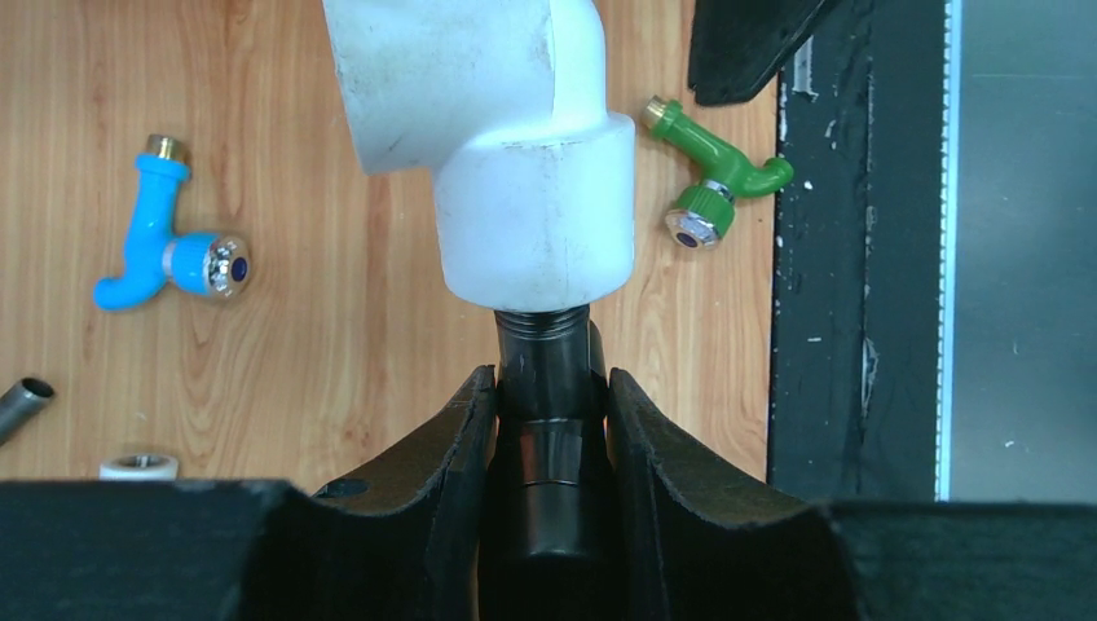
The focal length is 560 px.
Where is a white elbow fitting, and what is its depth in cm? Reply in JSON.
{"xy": [470, 74], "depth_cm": 7.8}
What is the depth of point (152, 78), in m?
0.351
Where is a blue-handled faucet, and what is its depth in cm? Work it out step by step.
Location: (199, 259)
Endpoints: (131, 221), (248, 259)
Size in pixels = sqrt((248 - 131)^2 + (259 - 221)^2) = 123 px
Real size: about 7.1 cm
Depth = focal length * real size / size in pixels = 560 * 7.1 / 123 = 32.3 cm
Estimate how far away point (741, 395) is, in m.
0.380
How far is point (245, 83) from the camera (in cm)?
35.5
